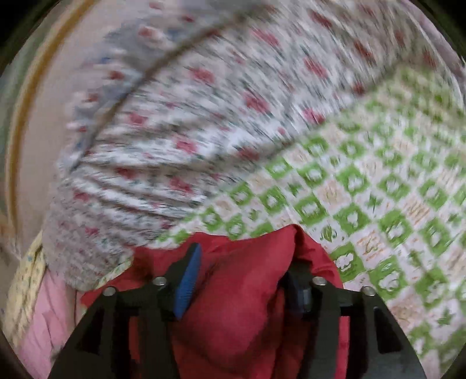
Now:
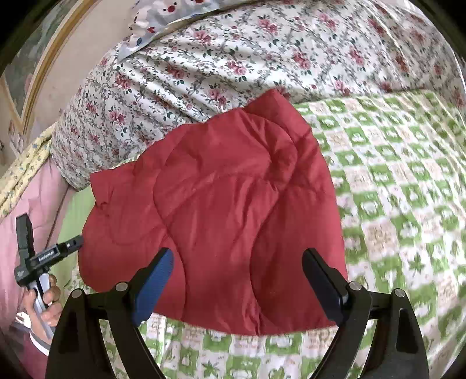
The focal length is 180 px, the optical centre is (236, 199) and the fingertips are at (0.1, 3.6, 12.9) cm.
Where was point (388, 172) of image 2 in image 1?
[402, 219]
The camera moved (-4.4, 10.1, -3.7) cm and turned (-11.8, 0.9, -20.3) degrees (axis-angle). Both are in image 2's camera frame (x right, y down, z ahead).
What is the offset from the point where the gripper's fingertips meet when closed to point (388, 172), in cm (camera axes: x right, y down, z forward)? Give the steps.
Match in image 1: (402, 219)
Lens distortion: too large to triangulate
Depth: about 19.5 cm
Right of the camera: about 22.9 cm
Down from the camera: about -4.0 cm
Offset = (right, down, depth) - fingertips = (22.9, -4.0, 19.5) - (0.1, 3.6, 12.9) = (22.8, -7.6, 6.6) cm
If I closed now, would that point be between the fingertips? no
